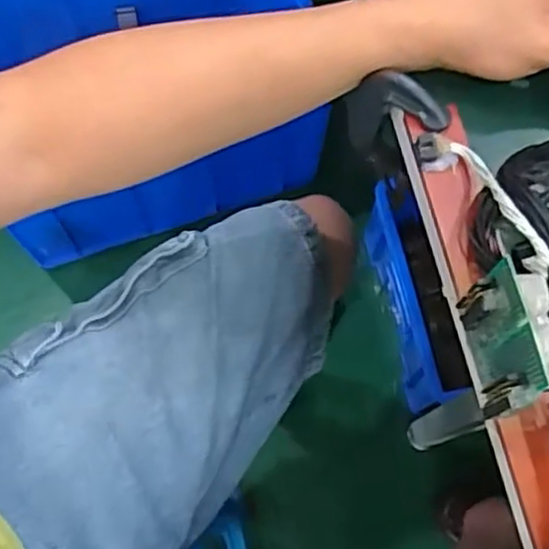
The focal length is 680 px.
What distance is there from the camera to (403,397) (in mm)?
1119

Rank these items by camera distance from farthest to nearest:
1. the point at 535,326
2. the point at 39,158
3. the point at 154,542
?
the point at 154,542
the point at 39,158
the point at 535,326

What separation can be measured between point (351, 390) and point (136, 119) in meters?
0.837

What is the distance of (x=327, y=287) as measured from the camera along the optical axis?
2.015 feet

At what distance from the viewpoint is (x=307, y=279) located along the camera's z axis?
23.52 inches

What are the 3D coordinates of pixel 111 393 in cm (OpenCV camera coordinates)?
(-12.3, 9.0, 50.1)

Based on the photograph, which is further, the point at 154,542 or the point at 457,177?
the point at 154,542

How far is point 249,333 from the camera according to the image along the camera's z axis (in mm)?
568

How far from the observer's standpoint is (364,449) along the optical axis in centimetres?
110.6

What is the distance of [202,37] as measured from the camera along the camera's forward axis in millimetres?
402

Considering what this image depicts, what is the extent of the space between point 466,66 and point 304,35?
9.6cm

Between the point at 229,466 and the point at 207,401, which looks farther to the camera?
the point at 229,466

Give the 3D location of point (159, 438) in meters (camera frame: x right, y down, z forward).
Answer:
(-0.089, 0.128, 0.512)

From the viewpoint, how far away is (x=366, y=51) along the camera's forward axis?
40.6 centimetres

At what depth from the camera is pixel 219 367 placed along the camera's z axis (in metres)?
0.545

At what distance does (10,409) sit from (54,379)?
0.122 feet

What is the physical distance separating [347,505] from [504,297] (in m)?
0.832

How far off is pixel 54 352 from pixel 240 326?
0.494ft

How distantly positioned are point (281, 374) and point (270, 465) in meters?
0.547

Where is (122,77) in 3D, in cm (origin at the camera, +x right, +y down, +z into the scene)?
(-8.6, -10.9, 39.0)

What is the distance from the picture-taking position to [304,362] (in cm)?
62.6

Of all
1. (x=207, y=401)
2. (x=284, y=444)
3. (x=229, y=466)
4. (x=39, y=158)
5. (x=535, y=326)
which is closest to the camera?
(x=535, y=326)

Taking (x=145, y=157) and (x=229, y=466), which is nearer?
(x=145, y=157)
